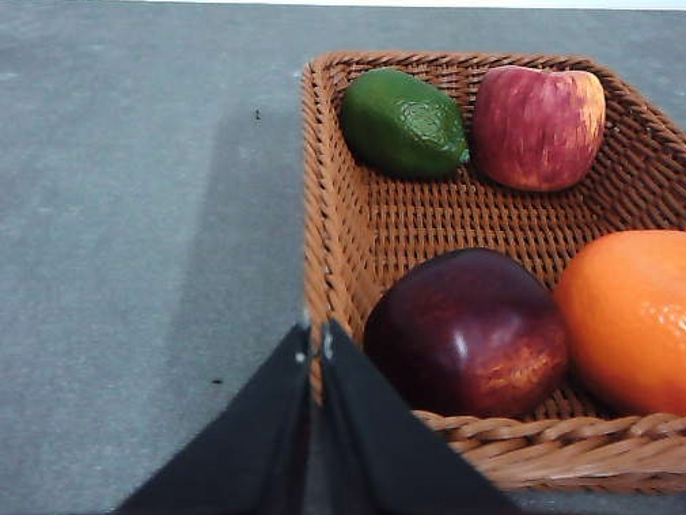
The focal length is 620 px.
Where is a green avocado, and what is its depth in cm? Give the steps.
Position in the image: (402, 122)
Edges: (342, 96), (467, 159)
Apparent span = √((467 - 342)² + (159 - 96)²) = 140 px
Real span ≈ 8.2 cm
Depth = focal length × real span / apparent span = 620 × 8.2 / 140 = 36.3 cm
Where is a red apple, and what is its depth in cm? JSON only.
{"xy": [537, 125], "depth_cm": 32.5}
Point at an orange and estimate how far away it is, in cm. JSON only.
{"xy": [654, 320], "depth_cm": 20.4}
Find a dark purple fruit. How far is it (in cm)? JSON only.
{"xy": [469, 332], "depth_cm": 19.5}
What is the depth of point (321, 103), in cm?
33.1
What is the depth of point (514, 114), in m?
0.330
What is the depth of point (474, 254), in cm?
22.3
